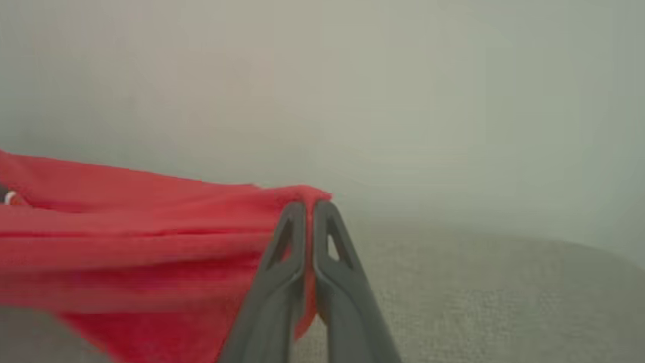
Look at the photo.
Query: From this vantage point, how far off is point <426, 178> in cm?
Result: About 37.5 cm
Query: What's the distance from my viewpoint to point <625, 198> in cm?
Result: About 38.1 cm
Query: Please report the distance between the lens and point <598, 50>. (in cm)
Result: About 30.6 cm
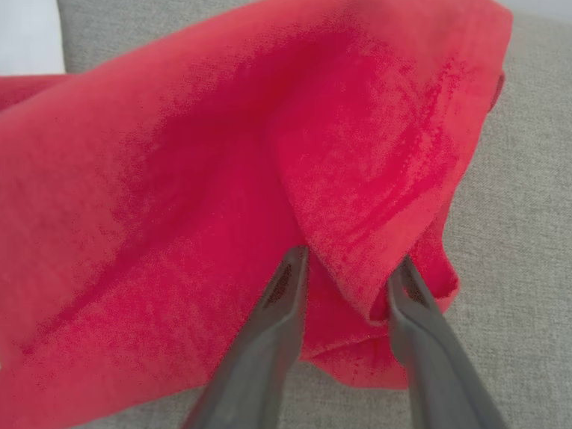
Query: From this vantage point, how far off is point <515, 255> in cm?
Result: About 13.9 cm
Query: What's the distance from my viewpoint to point <467, 340> in cm?
Result: About 12.4 cm
Query: Please report the distance between the lens and point <342, 352>. (in cm)
Result: About 11.7 cm
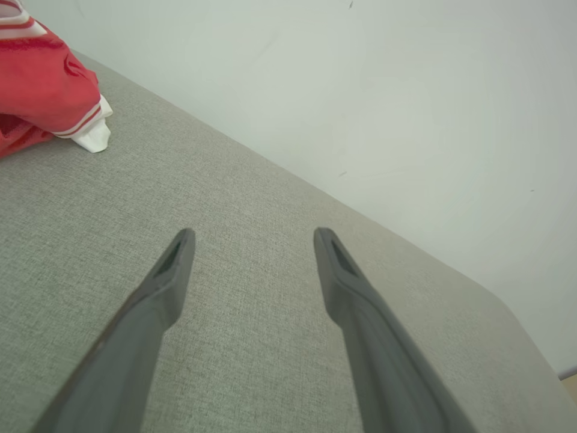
Query: From this vantage point, how far off is point <44, 251> in cm?
Result: About 15.5 cm
Query: What's the distance from my viewpoint to point <398, 246> in cm?
Result: About 49.9 cm
Query: Please report the distance between the lens and point <119, 121>. (in cm)
Result: About 28.5 cm
